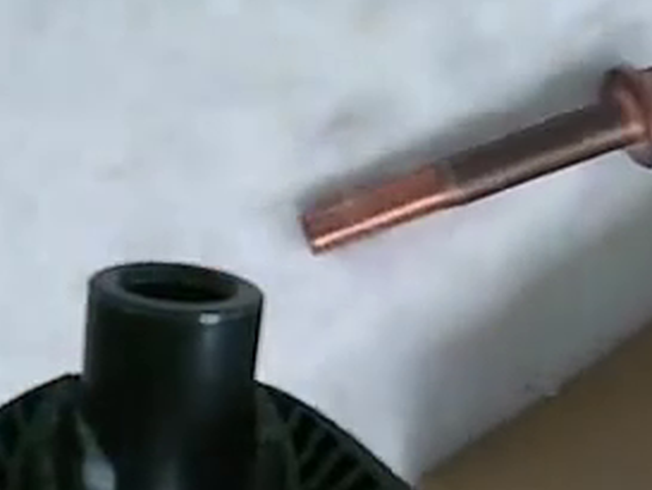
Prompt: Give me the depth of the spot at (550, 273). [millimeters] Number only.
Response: 214

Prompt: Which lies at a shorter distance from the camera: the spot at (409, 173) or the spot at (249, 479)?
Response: spot at (249, 479)

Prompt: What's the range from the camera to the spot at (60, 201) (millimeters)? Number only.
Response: 196

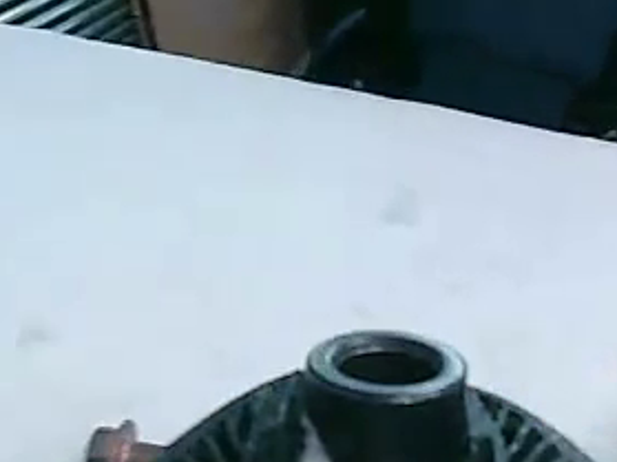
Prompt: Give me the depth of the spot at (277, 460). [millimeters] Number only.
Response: 111

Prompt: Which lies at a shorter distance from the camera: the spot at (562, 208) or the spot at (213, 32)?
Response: spot at (562, 208)

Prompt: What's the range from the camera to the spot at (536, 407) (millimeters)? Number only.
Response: 302

